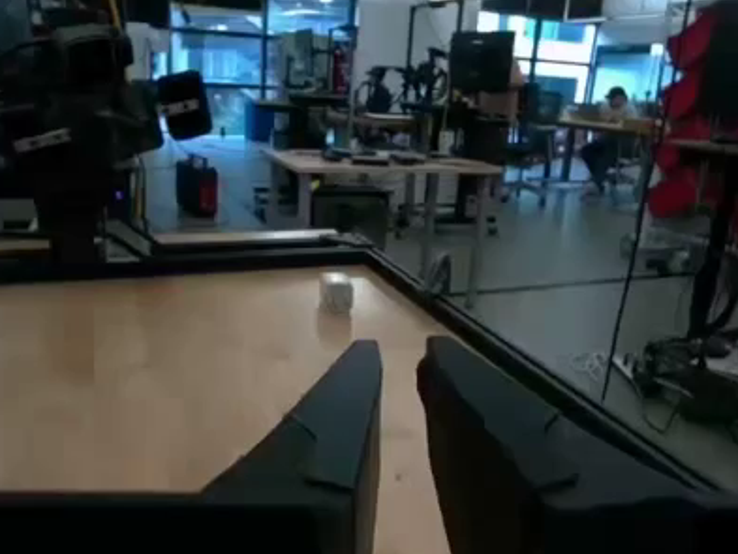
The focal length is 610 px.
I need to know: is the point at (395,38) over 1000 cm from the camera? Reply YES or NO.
NO
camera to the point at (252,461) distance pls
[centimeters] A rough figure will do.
about 6 cm
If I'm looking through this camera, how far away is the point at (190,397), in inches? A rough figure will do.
about 19 in
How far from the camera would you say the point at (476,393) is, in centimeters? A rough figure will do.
about 8 cm
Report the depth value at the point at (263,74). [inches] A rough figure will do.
about 203 in
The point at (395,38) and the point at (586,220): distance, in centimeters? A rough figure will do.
about 237 cm
